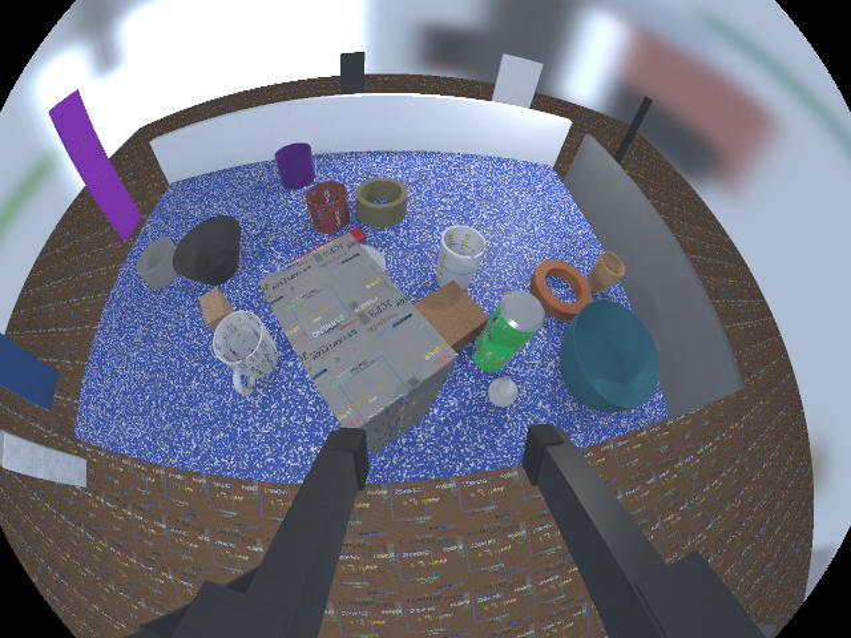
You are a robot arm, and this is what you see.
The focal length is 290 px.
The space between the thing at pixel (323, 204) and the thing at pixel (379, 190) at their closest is 1.5cm.
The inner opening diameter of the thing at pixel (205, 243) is 13.5cm.
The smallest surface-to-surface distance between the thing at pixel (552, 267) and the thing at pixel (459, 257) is 10.8cm.
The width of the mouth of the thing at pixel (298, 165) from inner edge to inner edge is 8.0cm.
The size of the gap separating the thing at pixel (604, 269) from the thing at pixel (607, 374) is 6.6cm.
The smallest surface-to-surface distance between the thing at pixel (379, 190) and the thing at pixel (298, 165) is 14.8cm.
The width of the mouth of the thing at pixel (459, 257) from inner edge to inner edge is 5.8cm.
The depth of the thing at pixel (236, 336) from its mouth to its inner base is 7.4cm.
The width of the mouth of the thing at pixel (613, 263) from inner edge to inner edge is 5.0cm.
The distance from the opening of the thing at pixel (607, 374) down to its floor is 6.8cm.
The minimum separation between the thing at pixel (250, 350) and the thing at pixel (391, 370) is 6.0cm.
